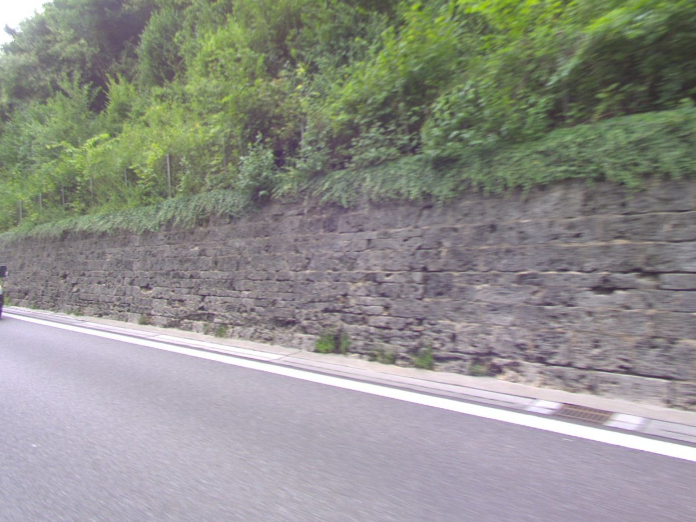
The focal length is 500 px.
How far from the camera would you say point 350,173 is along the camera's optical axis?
843 cm

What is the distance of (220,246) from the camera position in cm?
1055

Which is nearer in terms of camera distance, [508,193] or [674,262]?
[674,262]

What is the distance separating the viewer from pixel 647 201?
5.23 meters

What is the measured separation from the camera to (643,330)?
16.4 ft

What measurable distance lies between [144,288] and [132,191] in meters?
3.43

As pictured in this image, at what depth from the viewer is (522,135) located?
21.9 ft

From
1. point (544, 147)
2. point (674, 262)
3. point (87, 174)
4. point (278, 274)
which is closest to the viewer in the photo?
point (674, 262)

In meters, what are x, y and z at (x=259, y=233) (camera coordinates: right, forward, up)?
(-1.71, 9.74, 0.52)

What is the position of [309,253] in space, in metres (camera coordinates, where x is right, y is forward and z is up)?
(-0.65, 8.65, 0.13)

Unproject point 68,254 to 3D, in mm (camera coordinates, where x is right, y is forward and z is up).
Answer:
(-8919, 16339, 200)

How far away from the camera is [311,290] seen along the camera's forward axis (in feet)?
27.3

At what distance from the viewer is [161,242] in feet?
40.6

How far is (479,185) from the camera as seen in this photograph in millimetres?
6576

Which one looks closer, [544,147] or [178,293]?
[544,147]

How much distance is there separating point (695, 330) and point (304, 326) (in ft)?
17.9

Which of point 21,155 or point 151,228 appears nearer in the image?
point 151,228

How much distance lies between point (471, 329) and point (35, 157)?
93.6 feet

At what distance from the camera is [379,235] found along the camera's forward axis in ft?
25.1

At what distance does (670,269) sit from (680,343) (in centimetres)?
70

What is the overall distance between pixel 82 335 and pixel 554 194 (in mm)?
9692

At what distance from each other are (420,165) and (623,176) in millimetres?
2805

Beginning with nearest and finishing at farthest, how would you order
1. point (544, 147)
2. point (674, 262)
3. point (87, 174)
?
point (674, 262) → point (544, 147) → point (87, 174)
